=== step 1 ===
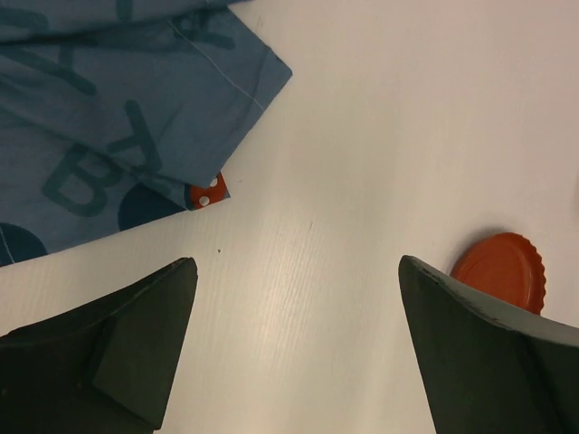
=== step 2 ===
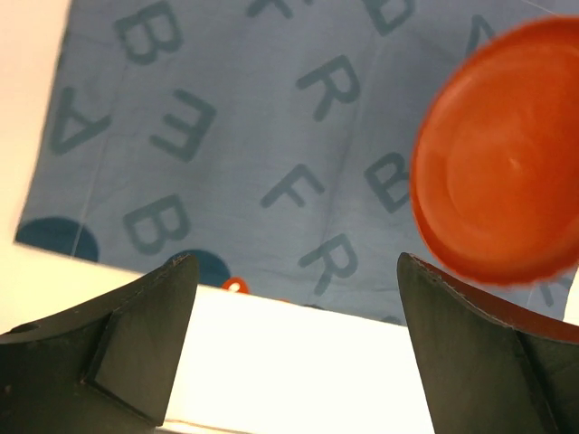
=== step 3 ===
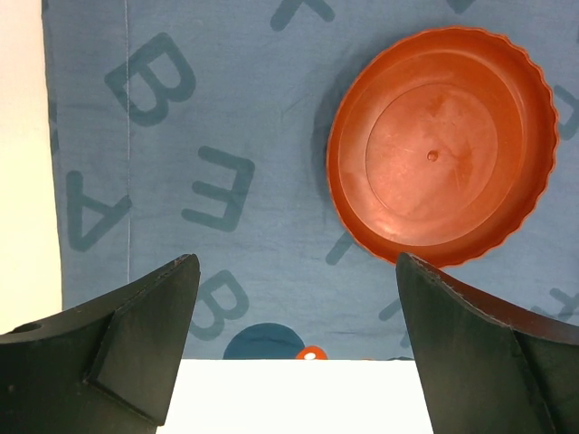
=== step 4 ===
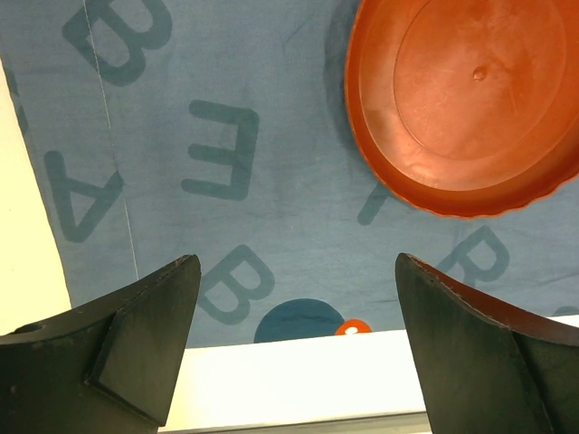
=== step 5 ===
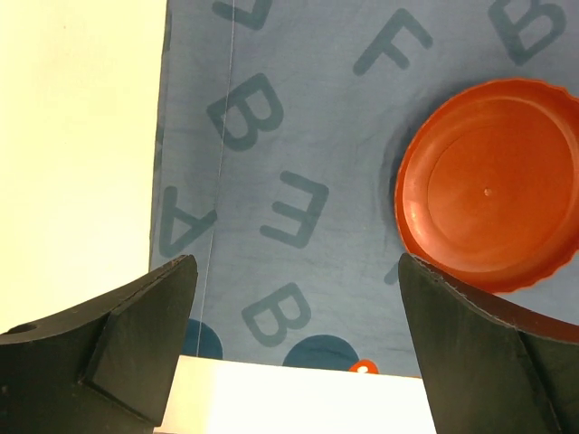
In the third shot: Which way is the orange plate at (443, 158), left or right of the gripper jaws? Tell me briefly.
Hmm, right.

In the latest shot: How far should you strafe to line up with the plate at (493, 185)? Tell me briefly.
Around 16.6 centimetres to the right.

